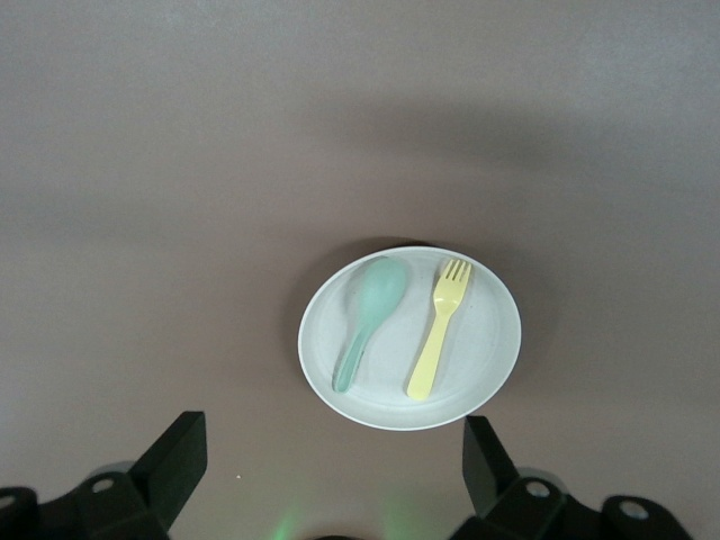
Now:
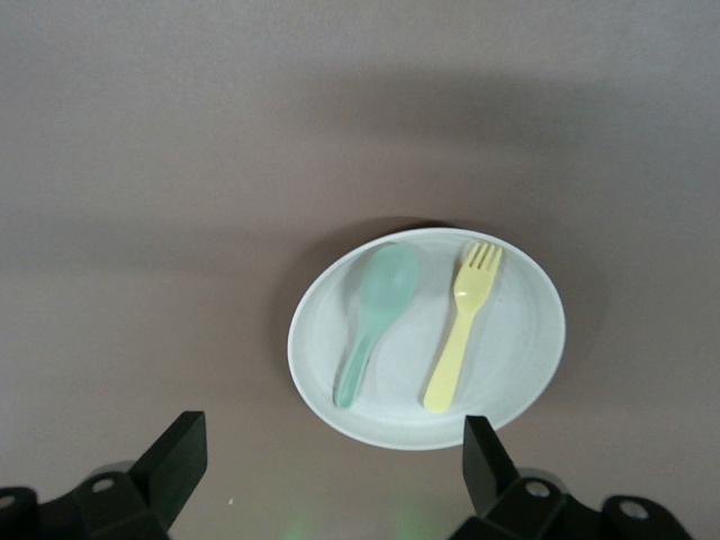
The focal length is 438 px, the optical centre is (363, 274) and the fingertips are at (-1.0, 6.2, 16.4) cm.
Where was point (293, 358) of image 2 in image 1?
[302, 348]
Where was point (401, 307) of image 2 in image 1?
[390, 309]
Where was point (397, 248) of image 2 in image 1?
[389, 261]
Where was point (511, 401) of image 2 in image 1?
[478, 392]
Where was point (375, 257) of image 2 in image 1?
[371, 267]
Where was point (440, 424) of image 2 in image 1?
[420, 410]
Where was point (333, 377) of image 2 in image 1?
[333, 366]
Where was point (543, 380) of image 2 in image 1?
[504, 376]
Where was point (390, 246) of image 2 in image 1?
[384, 260]
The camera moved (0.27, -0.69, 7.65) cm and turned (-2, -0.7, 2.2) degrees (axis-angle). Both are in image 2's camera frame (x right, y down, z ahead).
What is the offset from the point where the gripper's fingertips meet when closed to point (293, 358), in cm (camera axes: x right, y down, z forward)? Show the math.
Match in image 1: (302, 348)
Lens distortion: small
With the camera's turn undone = (302, 348) rotated by (2, 0.7, -2.2) degrees = (310, 334)
Parallax in y = 334 - 358 = -24 px
Pixels from centre = 334 - 274 = 60 px
Depth = (focal length * move down - pixels from centre * move ahead) / parallax = (438 * (-0.69) - 60 * 7.65) / (-24) = (-302.22 - 459) / (-24) = -761.22 / (-24) = 31.7 cm
Right of the camera = (x - centre x) * depth / focal length = (293 - 363) * 31.7 / 438 = -5.1 cm
Down from the camera = (y - centre y) * depth / focal length = (358 - 274) * 31.7 / 438 = 6.1 cm
Offset = (right, down, depth) - fingertips = (-5.1, 6.1, 31.7) - (-1.0, 6.2, 16.4) = (-4.1, -0.1, 15.3) cm
Would closing now pinch that exact spot? no
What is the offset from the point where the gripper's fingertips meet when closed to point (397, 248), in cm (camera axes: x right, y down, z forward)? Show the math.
Match in image 1: (389, 261)
Lens distortion: small
With the camera's turn undone = (389, 261) rotated by (2, 0.7, -2.2) degrees = (394, 245)
Parallax in x = 394 - 397 = -3 px, too small to triangulate
Depth: about 28.3 cm
Right of the camera = (x - centre x) * depth / focal length = (397 - 363) * 28.3 / 438 = 2.2 cm
Down from the camera = (y - centre y) * depth / focal length = (248 - 274) * 28.3 / 438 = -1.7 cm
Offset = (right, down, depth) - fingertips = (2.2, -1.7, 28.3) - (-1.0, 6.2, 16.4) = (3.2, -7.9, 11.9) cm
Would closing now pinch that exact spot? no
